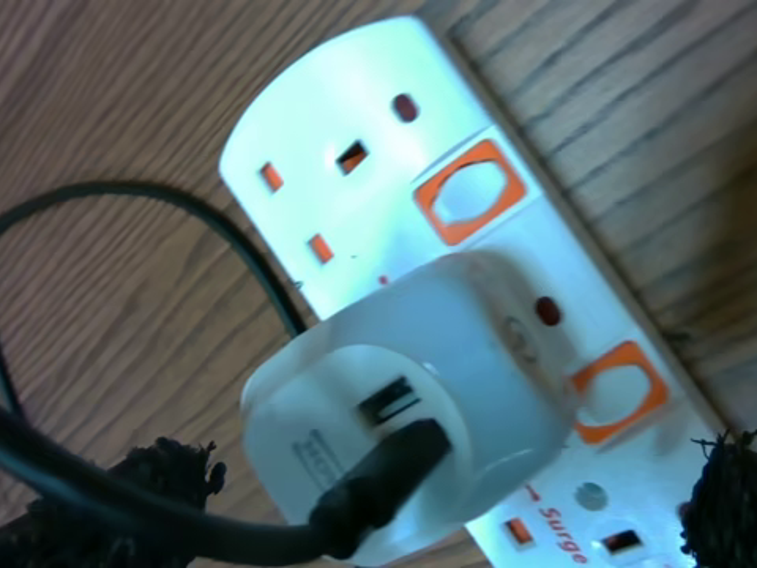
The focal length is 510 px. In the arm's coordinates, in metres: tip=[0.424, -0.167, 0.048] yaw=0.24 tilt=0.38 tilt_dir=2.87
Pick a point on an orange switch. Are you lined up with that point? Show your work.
Orange switch: pixel (469, 199)
Spot straight below the gripper: (454, 469)
Offset right in the image ≈ -0.007 m, after correcting for the viewing angle (in raw pixels, the point is right of the landing spot)
Offset up in the image ≈ 0.047 m
Image right, in the arm's axes = (cos(yaw), sin(yaw)) = (cos(0.24), sin(0.24)) = (0.971, 0.238)
Image up, in the arm's axes = (-sin(yaw), cos(yaw)) = (-0.238, 0.971)
Move = offset right × image right + offset up × image up = -0.007 × (0.971, 0.238) + 0.047 × (-0.238, 0.971) = (-0.018, 0.044) m
Goal = tip + move = (0.424, -0.167) + (-0.018, 0.044) = (0.406, -0.123) m
Distance to move = √((-0.018)² + 0.044²) = 0.048 m
Lined up (within 0.02 m)? 0.048 ≥ 0.02, so no
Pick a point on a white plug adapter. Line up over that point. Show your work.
White plug adapter: pixel (431, 387)
Spot straight below the gripper: (454, 469)
Offset right in the image ≈ -0.003 m
Offset up in the image ≈ 0.019 m
Image right, in the arm's axes = (cos(yaw), sin(yaw)) = (cos(0.24), sin(0.24)) = (0.971, 0.238)
Image up, in the arm's axes = (-sin(yaw), cos(yaw)) = (-0.238, 0.971)
Move = offset right × image right + offset up × image up = -0.003 × (0.971, 0.238) + 0.019 × (-0.238, 0.971) = (-0.007, 0.018) m
Goal = tip + move = (0.424, -0.167) + (-0.007, 0.018) = (0.417, -0.149) m
Distance to move = √((-0.007)² + 0.018²) = 0.019 m
Lined up to begin with (within 0.02 m)? 0.019 < 0.02, so yes
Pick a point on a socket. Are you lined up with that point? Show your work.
Socket: pixel (349, 109)
Spot straight below the gripper: (454, 469)
Offset right in the image ≈ -0.036 m
Offset up in the image ≈ 0.067 m
Image right, in the arm's axes = (cos(yaw), sin(yaw)) = (cos(0.24), sin(0.24)) = (0.971, 0.238)
Image up, in the arm's axes = (-sin(yaw), cos(yaw)) = (-0.238, 0.971)
Move = offset right × image right + offset up × image up = -0.036 × (0.971, 0.238) + 0.067 × (-0.238, 0.971) = (-0.051, 0.056) m
Goal = tip + move = (0.424, -0.167) + (-0.051, 0.056) = (0.373, -0.111) m
Distance to move = √((-0.051)² + 0.056²) = 0.076 m
Lined up (within 0.02 m)? 0.076 ≥ 0.02, so no
